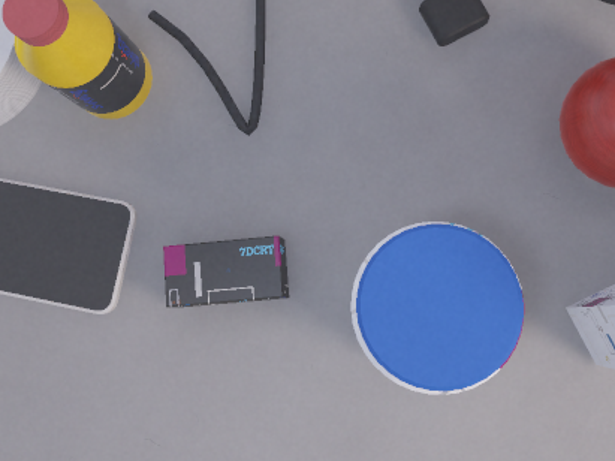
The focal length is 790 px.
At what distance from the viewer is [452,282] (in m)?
0.353

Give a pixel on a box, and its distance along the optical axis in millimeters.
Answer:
(226, 271), 464 millimeters

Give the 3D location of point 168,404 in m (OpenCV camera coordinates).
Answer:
(-0.085, 0.106, 0.488)

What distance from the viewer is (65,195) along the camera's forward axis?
50.1cm

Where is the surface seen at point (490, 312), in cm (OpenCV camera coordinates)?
(8.1, 3.6, 35.0)

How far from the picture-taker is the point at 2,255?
1.642 feet

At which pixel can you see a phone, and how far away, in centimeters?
[18, 240], 50.1 centimeters

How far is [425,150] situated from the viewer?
19.20 inches

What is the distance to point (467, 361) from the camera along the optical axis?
0.349 m

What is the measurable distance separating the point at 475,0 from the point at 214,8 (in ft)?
0.552

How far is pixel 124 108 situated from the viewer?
1.634 feet

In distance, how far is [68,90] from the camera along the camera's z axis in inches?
17.51

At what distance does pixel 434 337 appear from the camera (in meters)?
0.352
